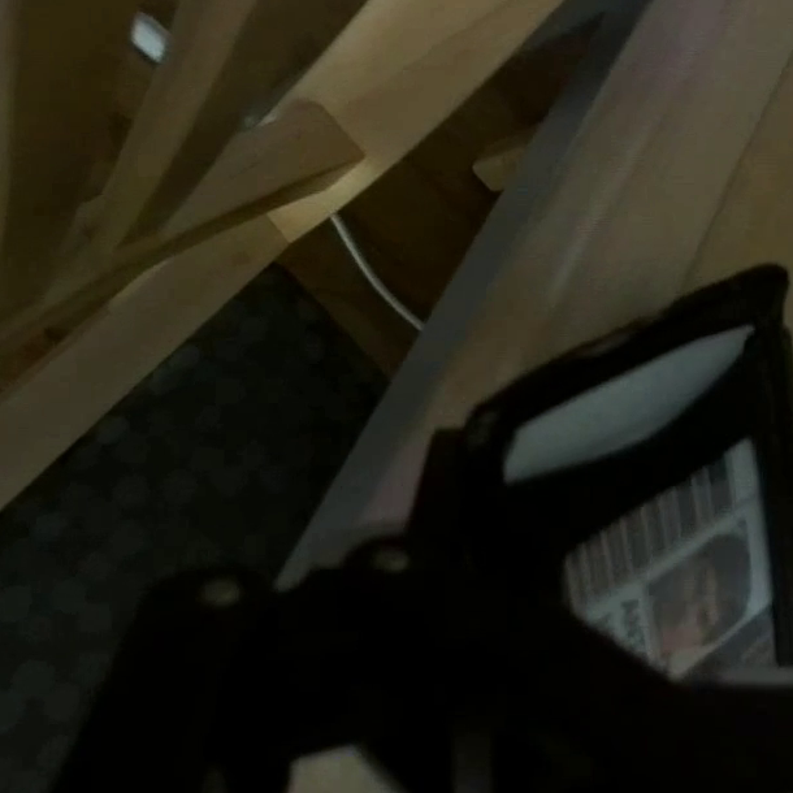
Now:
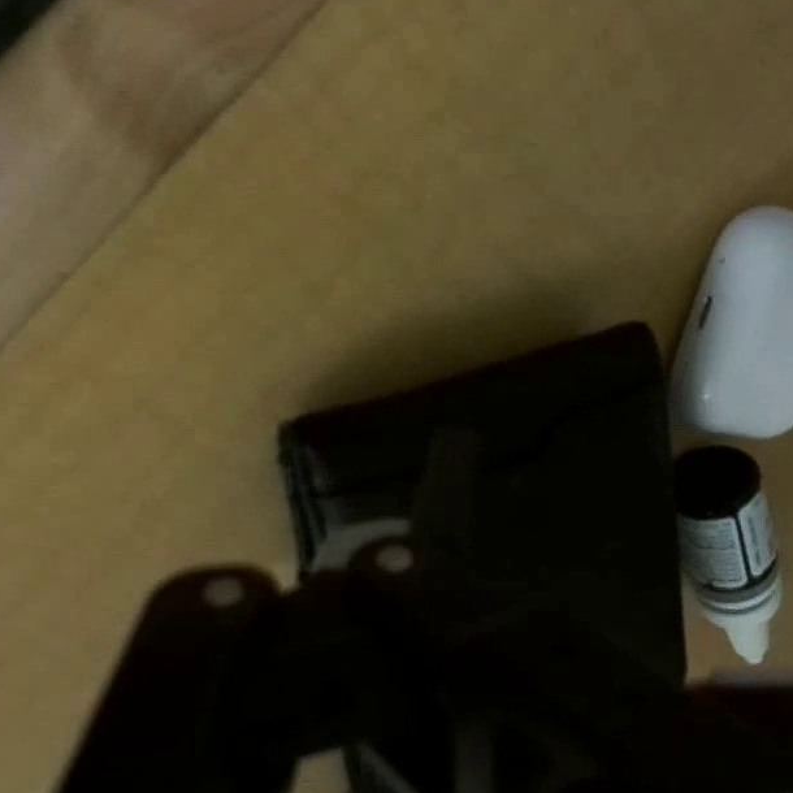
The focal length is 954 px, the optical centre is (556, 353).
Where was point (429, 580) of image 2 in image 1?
on the gripper
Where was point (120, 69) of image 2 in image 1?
hidden
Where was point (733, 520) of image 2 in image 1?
out of view
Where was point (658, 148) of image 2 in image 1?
out of view
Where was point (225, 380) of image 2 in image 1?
out of view
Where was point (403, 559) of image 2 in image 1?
on the gripper
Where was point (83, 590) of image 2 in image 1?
out of view
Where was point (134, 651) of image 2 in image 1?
on the gripper
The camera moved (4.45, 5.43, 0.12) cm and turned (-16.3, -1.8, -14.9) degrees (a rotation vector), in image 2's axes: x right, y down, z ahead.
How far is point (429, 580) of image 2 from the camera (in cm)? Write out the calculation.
Same point in image 1: it moves with the camera, so can't triangulate
Depth by eye ~ 11.1 cm
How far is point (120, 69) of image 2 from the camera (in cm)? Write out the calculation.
Same point in image 1: hidden, so can't triangulate
Depth by eye ~ 16.5 cm
